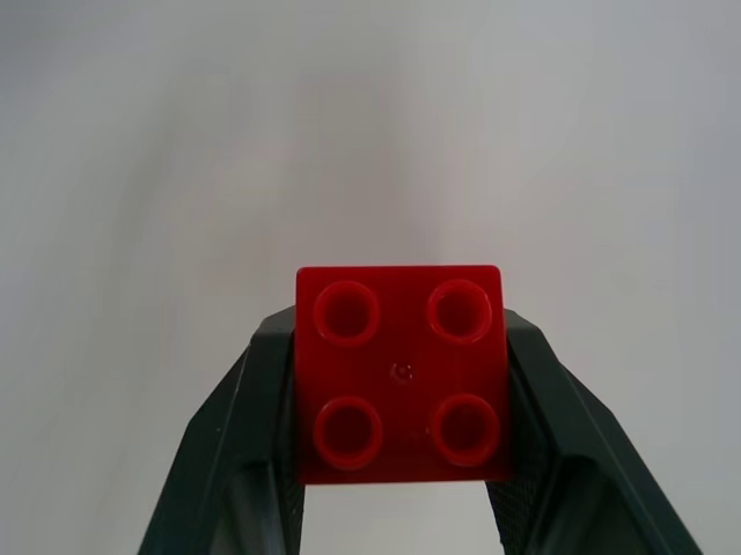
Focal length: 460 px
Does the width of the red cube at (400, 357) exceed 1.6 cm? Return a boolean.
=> True
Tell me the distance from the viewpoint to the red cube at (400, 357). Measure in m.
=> About 0.069 m
